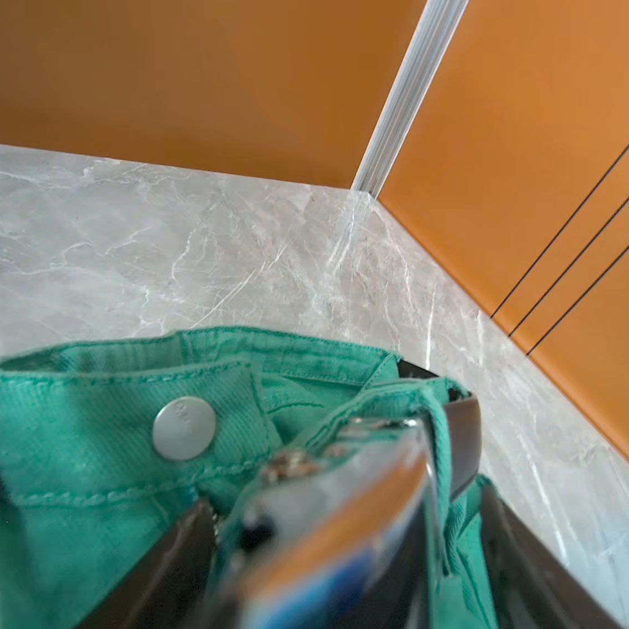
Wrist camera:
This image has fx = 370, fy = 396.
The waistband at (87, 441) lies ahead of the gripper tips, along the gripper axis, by 0.6 inches.
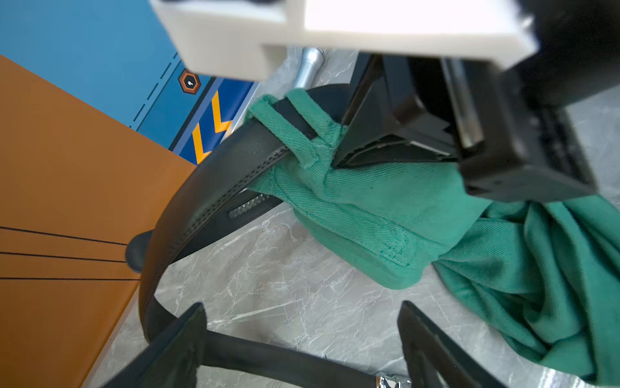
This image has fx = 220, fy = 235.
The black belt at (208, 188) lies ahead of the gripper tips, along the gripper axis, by 2.2 inches.
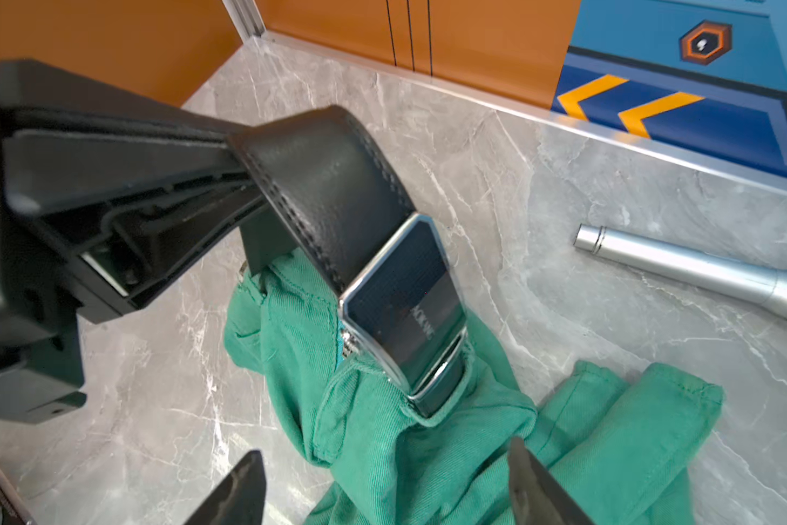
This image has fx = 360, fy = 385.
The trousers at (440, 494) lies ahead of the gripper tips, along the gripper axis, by 4.2 inches.
